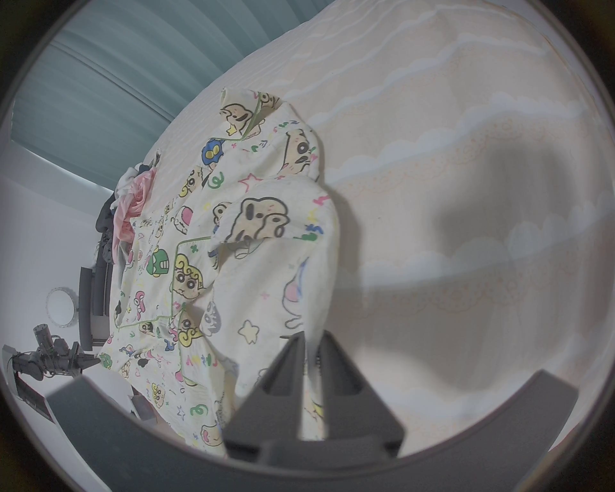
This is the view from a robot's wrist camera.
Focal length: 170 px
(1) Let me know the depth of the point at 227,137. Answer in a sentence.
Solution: I'd say 19.2 cm.
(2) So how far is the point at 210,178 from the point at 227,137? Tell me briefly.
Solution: About 8.5 cm apart.
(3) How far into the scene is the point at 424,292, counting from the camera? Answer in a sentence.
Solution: It's roughly 7.0 cm from the lens.
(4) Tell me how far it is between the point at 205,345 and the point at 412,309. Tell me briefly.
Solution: Roughly 17.1 cm in a straight line.
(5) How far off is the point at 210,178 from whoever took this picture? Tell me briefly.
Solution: Somewhere near 15.8 cm.
